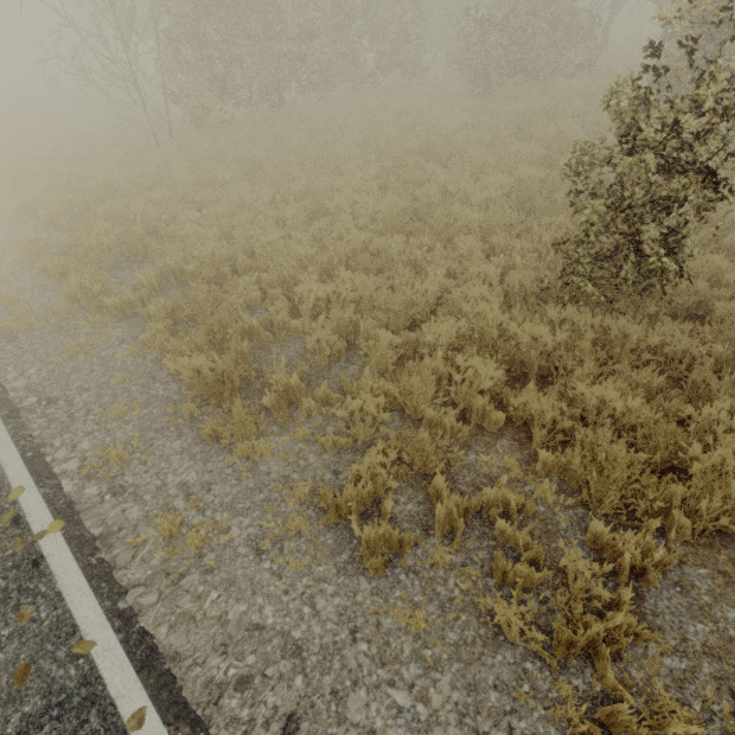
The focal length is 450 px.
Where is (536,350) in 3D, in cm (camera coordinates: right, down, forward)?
(195, -20, 524)

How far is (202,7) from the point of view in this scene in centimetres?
1304

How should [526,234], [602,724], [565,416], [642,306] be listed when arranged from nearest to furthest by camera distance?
[602,724] → [565,416] → [642,306] → [526,234]

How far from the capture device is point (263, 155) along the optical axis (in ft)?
41.4

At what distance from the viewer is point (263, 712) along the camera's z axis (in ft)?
9.22

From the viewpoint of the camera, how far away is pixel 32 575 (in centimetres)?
344

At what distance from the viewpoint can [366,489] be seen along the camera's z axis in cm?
369

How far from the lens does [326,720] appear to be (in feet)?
9.10

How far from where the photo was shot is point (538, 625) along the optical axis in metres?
3.15

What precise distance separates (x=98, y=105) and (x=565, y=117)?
2191 cm

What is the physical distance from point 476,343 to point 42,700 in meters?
4.93

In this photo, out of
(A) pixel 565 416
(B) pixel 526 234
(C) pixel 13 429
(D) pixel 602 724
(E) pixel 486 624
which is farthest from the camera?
(B) pixel 526 234

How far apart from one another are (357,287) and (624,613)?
16.8 feet

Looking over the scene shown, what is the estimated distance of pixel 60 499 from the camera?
4107mm

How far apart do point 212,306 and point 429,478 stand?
3.96 metres

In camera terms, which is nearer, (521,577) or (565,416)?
(521,577)

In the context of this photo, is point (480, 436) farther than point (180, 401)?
No

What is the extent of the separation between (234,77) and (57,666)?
1597 cm

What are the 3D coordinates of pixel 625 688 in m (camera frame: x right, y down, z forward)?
(1.64, 2.04, 2.84)

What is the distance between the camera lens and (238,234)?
8196 millimetres

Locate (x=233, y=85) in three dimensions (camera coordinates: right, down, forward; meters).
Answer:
(-4.27, -8.91, 14.17)

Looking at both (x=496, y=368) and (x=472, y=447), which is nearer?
(x=472, y=447)

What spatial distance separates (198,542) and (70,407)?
2837mm
